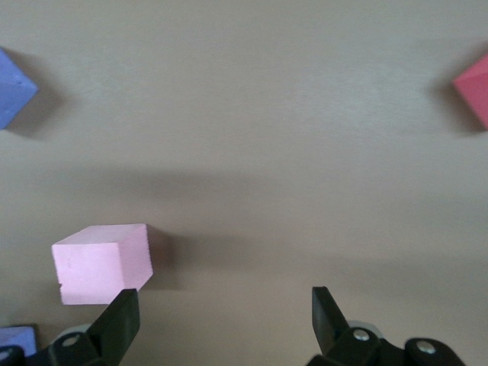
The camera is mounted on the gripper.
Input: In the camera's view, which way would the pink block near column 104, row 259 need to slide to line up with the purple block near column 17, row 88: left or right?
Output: Left
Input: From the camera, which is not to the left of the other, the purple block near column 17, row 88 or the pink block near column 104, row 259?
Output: The pink block
